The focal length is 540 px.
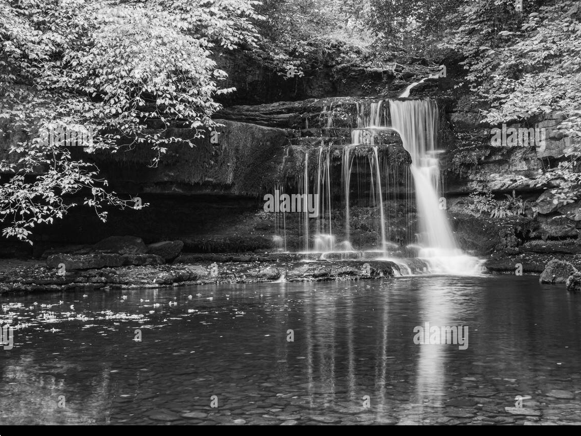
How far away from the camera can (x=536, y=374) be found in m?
5.27

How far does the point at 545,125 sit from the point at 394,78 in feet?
26.0

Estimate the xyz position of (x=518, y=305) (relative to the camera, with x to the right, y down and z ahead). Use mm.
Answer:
(4381, 1676, 10303)

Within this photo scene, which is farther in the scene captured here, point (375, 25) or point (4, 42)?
point (375, 25)

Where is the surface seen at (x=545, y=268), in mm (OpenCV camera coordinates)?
(6919, 1371, 14542)

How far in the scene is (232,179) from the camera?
18826 millimetres

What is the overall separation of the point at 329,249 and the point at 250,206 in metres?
3.41

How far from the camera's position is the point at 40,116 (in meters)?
14.9

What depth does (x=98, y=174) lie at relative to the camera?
1796cm

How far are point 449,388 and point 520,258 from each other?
1438 cm

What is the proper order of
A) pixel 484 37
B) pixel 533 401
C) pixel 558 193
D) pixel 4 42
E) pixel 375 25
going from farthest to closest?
pixel 375 25 → pixel 484 37 → pixel 4 42 → pixel 558 193 → pixel 533 401

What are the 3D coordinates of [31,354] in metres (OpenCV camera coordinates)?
(-3.09, 1.63, 6.38)

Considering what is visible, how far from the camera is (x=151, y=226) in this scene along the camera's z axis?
2060cm

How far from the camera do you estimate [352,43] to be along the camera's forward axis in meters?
27.9

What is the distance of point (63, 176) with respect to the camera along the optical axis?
1614 centimetres

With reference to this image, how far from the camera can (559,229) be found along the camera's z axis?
763 inches

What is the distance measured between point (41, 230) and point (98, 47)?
25.8 feet

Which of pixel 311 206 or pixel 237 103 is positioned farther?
pixel 237 103

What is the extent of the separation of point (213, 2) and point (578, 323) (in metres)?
15.9

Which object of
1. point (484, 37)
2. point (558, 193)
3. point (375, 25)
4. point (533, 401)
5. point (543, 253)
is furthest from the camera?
point (375, 25)

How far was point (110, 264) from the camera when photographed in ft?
51.7

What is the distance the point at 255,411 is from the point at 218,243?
15.4 m

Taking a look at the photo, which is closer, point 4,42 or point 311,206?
point 4,42
